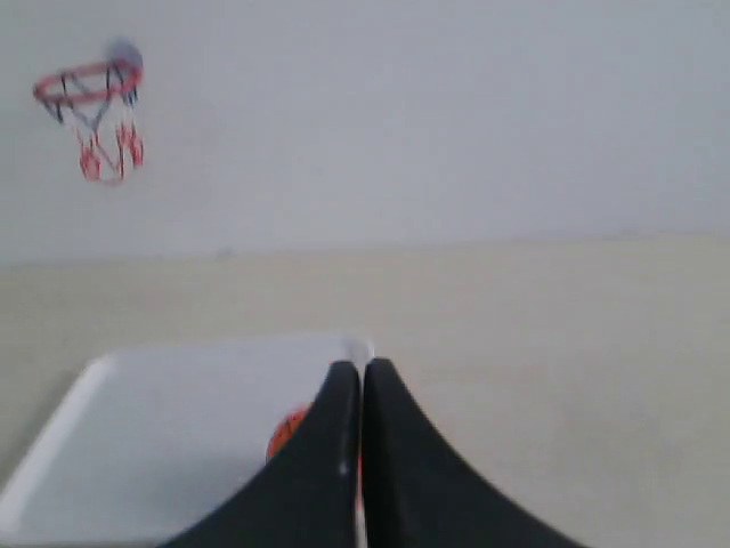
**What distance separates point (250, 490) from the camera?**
7.1 centimetres.

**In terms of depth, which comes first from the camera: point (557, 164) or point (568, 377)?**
Point (568, 377).

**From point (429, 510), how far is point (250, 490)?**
2.2 centimetres.

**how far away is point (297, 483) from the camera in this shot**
7.3 centimetres.

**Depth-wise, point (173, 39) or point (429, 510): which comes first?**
Point (429, 510).

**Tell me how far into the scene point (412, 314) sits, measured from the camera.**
57.4 centimetres.

